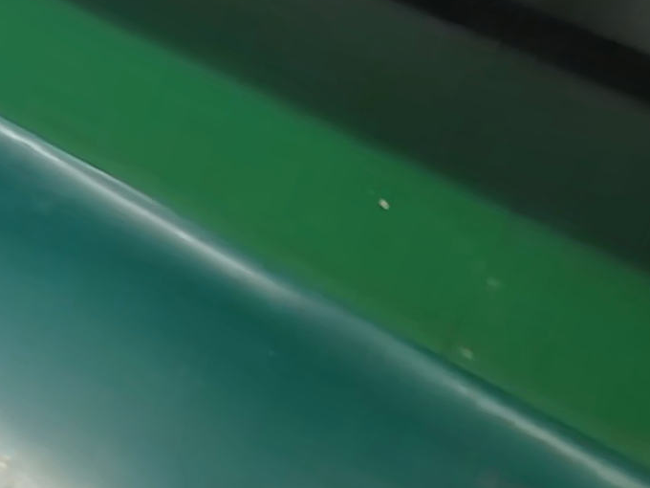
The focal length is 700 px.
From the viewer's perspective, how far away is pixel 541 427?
401mm

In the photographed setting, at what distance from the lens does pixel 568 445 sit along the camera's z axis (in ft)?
1.28

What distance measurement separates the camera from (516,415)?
1.334 ft

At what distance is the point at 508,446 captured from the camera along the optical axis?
1.305ft
